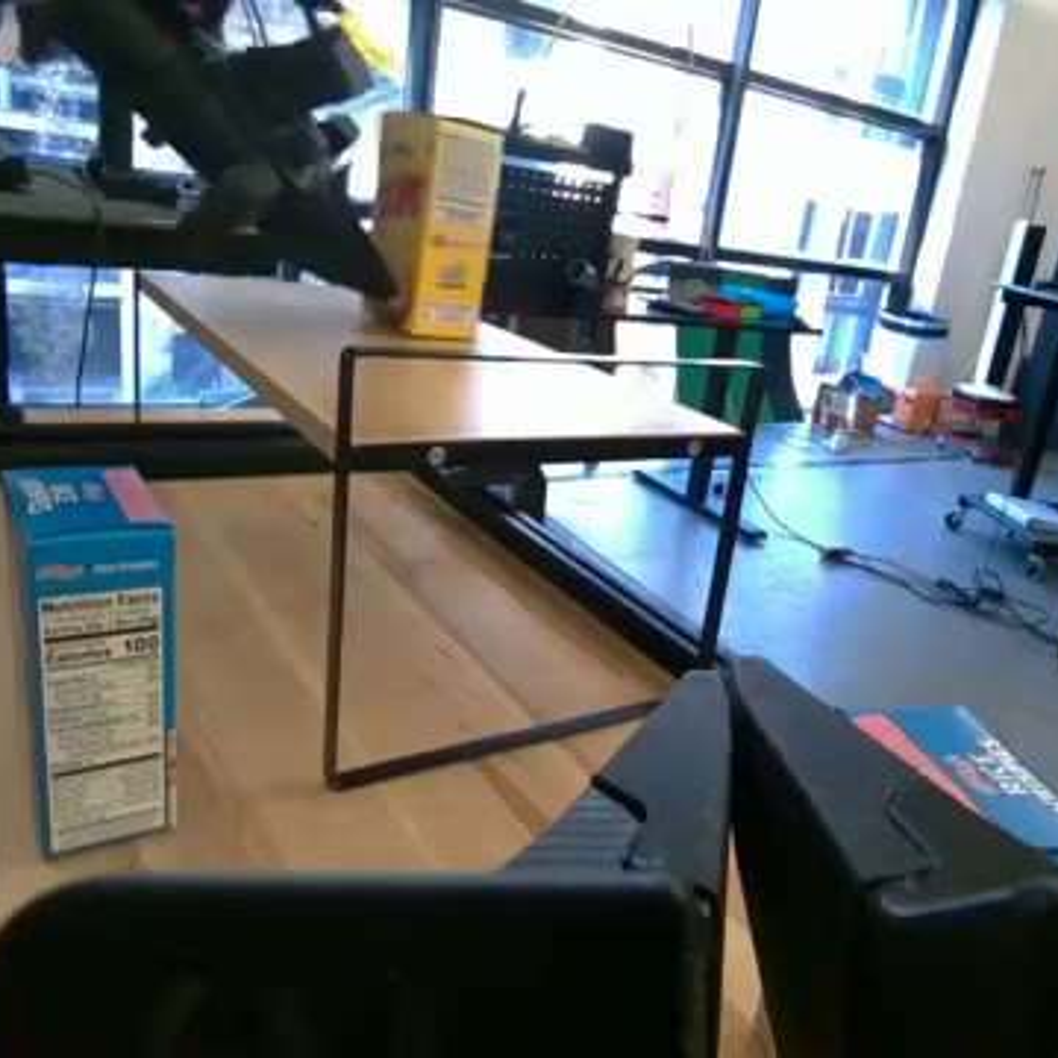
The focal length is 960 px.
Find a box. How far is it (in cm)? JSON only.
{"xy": [89, 530], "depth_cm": 30.1}
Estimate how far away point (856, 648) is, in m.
2.768
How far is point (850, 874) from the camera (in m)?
0.061
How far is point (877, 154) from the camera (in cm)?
478.8
